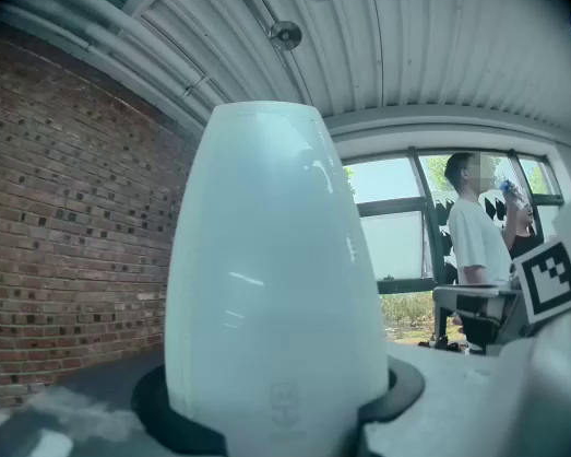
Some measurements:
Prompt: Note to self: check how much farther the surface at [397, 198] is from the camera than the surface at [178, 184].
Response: 1.4 ft

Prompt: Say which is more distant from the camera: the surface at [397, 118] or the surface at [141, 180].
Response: The surface at [397, 118]

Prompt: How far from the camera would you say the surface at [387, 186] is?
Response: 5.6 ft

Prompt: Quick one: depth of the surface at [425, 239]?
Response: 4.6 ft

